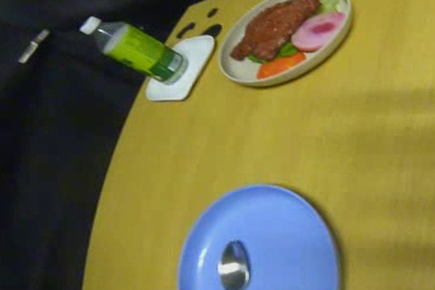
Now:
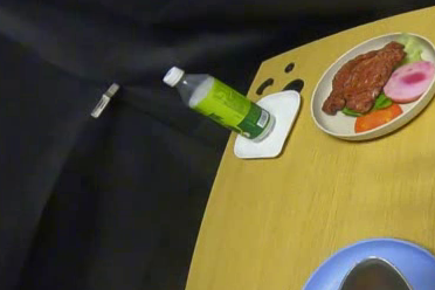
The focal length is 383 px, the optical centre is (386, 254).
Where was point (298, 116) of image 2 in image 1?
[209, 60]
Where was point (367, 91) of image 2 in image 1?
[275, 39]
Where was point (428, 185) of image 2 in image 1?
[317, 136]
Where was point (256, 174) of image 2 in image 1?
[163, 117]
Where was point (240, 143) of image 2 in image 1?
[152, 86]
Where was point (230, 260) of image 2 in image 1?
[131, 204]
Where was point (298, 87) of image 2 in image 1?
[215, 32]
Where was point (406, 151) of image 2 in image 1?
[302, 99]
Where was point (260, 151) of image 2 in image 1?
[169, 93]
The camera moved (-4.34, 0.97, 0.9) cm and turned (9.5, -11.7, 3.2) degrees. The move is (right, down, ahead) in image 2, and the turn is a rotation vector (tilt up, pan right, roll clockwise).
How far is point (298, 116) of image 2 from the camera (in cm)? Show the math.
Same point in image 1: (209, 60)
Lens distortion: too large to triangulate
Estimated depth ≈ 56.6 cm
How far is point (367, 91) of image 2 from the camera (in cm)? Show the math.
Same point in image 1: (275, 39)
Lens distortion: too large to triangulate
Estimated depth ≈ 46.6 cm
